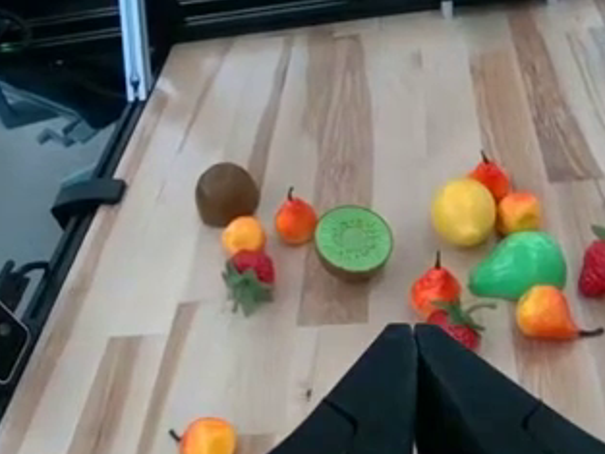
Is the surface at (x=259, y=252) further away from the camera than the surface at (x=306, y=99)?
Options: Yes | No
Answer:
No
From the camera's point of view, is the surface at (x=532, y=416) or the surface at (x=182, y=246) farther away?
Options: the surface at (x=532, y=416) | the surface at (x=182, y=246)
Answer:
the surface at (x=182, y=246)
Looking at this photo, what's the depth of the surface at (x=31, y=275)?
Options: 82.7 centimetres | 17.8 centimetres | 29.7 centimetres | 49.6 centimetres
Answer:
49.6 centimetres
farther from camera: the surface at (x=542, y=366) or the surface at (x=28, y=348)?
Options: the surface at (x=28, y=348) | the surface at (x=542, y=366)
Answer:
the surface at (x=28, y=348)
The surface at (x=182, y=246) to the surface at (x=306, y=99), how far?
Options: 183.7 centimetres | 87.5 centimetres | 19.8 centimetres | 41.6 centimetres
Answer:
19.8 centimetres
I'd like to know the distance between the surface at (x=532, y=416) and the surface at (x=31, y=275).
Options: 80.4 centimetres | 48.7 centimetres | 29.5 centimetres
Answer:
48.7 centimetres
